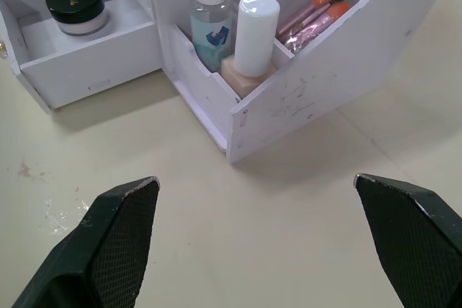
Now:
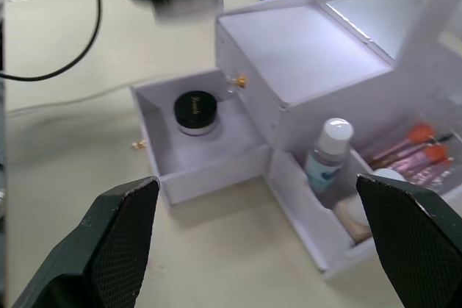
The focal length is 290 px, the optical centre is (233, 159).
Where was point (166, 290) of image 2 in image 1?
[47, 196]
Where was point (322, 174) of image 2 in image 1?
[208, 37]
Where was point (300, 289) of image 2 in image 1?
[203, 176]
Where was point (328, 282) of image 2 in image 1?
[234, 165]
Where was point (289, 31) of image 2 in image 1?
out of view
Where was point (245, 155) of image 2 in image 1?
[124, 33]
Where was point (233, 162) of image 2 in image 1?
[112, 44]
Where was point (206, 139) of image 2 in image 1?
[95, 38]
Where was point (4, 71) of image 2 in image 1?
out of view
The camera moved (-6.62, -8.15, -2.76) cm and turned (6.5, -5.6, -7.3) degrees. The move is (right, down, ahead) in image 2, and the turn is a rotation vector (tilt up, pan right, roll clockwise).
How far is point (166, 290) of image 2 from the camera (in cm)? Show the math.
In image 1: (47, 196)
Lens distortion: small
Corrected for the turn = (47, 196) rotated by (-6.5, 5.6, 7.3) degrees = (77, 205)
Shift in x = 77 − 166 = -89 px
Pixels from centre = 77 − 233 = -156 px
Depth = (focal length × move right − pixels from centre × move ahead) / shift = (290 × (-6.62) − (-156) × (-2.76)) / (-89) = (-1919.8 − 430.56) / (-89) = -2350.36 / (-89) = 26.4 cm
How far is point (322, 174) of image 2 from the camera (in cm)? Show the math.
In image 1: (208, 37)
Lens distortion: small
Corrected for the turn = (208, 37) rotated by (-6.5, 5.6, 7.3) degrees = (250, 74)
Shift in y = 74 − 174 = -100 px
Pixels from centre = 74 − 159 = -85 px
Depth = (focal length × move down − pixels from centre × move ahead) / shift = (290 × (-8.15) − (-85) × (-2.76)) / (-100) = (-2363.5 − 234.6) / (-100) = -2598.1 / (-100) = 26.0 cm
